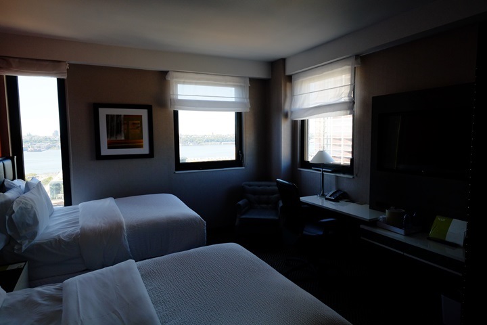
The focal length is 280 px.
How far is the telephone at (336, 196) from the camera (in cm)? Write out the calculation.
Opposite edges: (325, 198), (347, 193)
Physical size across the view ≈ 30.9 cm
Size in the image = √((347 − 325)² + (198 − 193)²) = 23 px
Distance from the camera = focal length × physical size ÷ size in the image = 280 × 30.9 ÷ 23 = 376.2 cm
